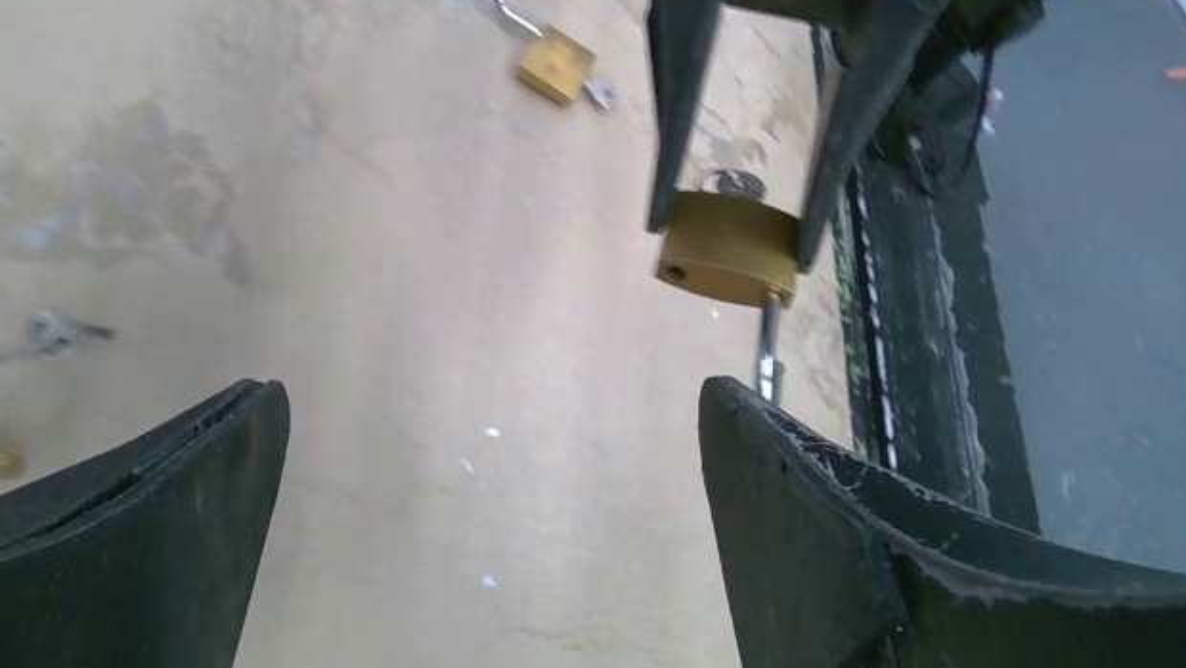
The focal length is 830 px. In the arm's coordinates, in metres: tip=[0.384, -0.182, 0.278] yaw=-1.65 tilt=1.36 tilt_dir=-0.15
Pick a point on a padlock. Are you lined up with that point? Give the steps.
Padlock: pixel (557, 62)
Spot straight below the gripper: (319, 590)
Offset right in the picture ≈ 0.107 m
Offset up in the picture ≈ 0.320 m
Picture right, in the arm's axes = (cos(yaw), sin(yaw)) = (cos(-1.65), sin(-1.65)) = (-0.079, -0.997)
Picture up, in the arm's axes = (-sin(yaw), cos(yaw)) = (0.997, -0.079)
Move = offset right * picture right + offset up * picture up = 0.107 * (-0.079, -0.997) + 0.320 * (0.997, -0.079) = (0.311, -0.132) m
Goal = tip + move = (0.384, -0.182) + (0.311, -0.132) = (0.695, -0.314) m
Distance to move = sqrt(0.311^2 + (-0.132)^2) = 0.338 m
Lined up (within 0.02 m)? 0.338 >= 0.02, so no
